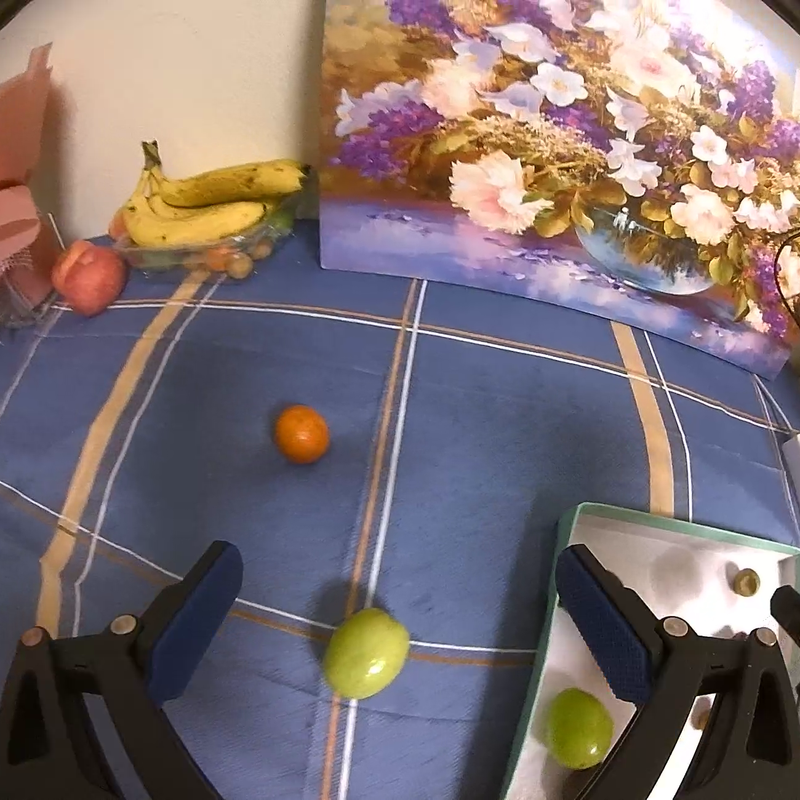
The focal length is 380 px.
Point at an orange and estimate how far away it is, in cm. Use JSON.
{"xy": [301, 432], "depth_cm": 21.9}
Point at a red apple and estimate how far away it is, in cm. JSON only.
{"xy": [88, 277], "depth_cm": 26.9}
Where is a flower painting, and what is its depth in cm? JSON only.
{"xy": [575, 167], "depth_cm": 22.4}
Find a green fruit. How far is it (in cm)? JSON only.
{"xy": [579, 728], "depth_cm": 13.4}
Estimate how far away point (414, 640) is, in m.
0.189
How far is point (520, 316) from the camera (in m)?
0.313
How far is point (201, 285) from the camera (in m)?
0.321
